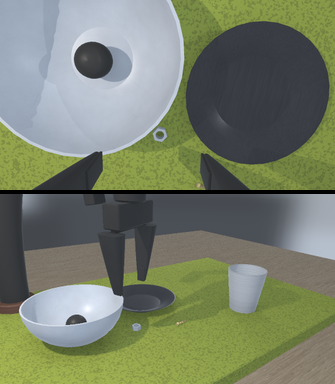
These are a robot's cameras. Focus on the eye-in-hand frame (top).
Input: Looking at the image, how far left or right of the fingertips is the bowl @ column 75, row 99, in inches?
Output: left: 3.8 inches
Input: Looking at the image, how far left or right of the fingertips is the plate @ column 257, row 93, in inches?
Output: right: 4.9 inches
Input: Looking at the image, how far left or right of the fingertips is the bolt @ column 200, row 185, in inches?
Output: right: 2.2 inches
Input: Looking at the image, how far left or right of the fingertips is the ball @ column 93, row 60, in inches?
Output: left: 2.4 inches
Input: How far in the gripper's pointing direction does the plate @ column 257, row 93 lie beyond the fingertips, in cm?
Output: approximately 9.1 centimetres
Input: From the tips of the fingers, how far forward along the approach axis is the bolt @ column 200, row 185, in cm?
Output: approximately 8.5 centimetres
